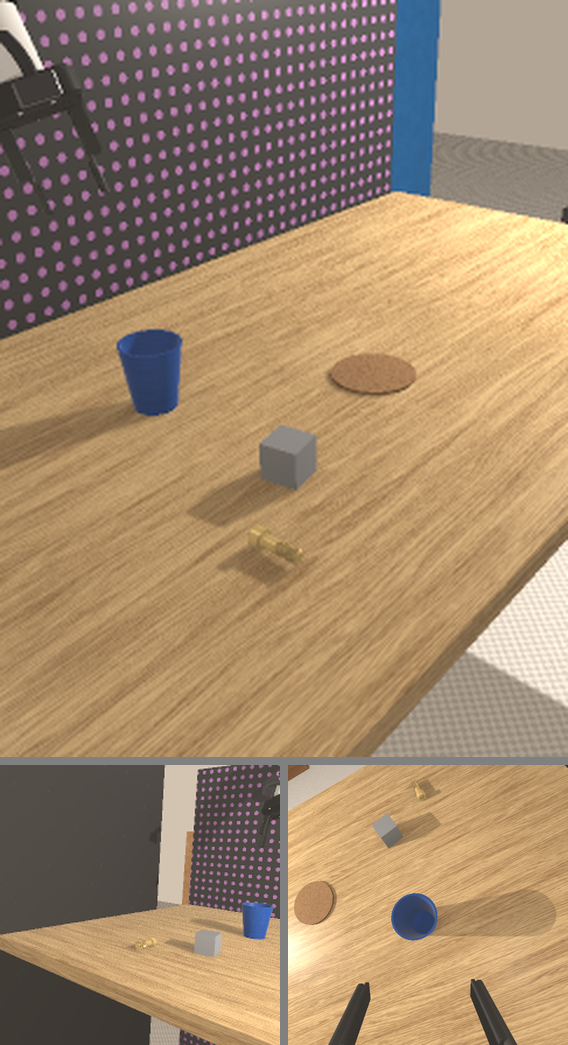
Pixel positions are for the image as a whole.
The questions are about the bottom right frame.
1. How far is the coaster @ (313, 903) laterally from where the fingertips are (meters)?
Looks like 0.227 meters left.
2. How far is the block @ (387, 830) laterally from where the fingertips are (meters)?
Looks like 0.058 meters left.
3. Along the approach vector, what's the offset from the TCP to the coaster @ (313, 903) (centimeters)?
Approximately 29.5 centimeters.
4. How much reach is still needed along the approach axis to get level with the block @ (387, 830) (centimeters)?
The block @ (387, 830) is 28.3 centimeters ahead.
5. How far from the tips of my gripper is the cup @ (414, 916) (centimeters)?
The cup @ (414, 916) is 23.2 centimeters away.
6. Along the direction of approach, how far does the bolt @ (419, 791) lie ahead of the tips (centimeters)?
33.2 centimeters or so.
